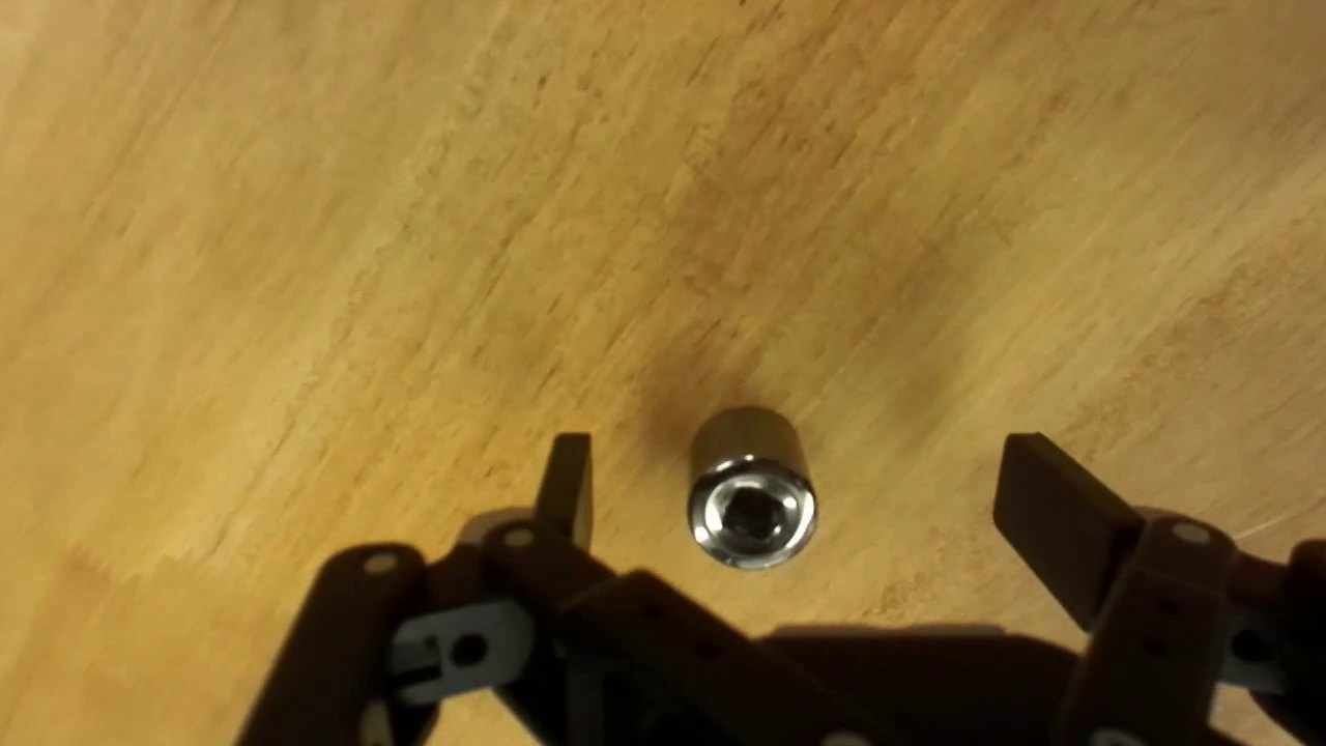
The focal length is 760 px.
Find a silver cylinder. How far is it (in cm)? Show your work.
Pixel: (752, 509)
Edges: (752, 407), (752, 569)
Size in the image = 569 - 407 = 162 px
Physical size ~ 3.6 cm
Distance = focal length * physical size / size in the image = 760 * 3.6 / 162 = 16.9 cm
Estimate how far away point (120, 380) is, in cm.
18.5
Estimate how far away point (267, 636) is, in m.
0.207
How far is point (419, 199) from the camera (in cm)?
16.6
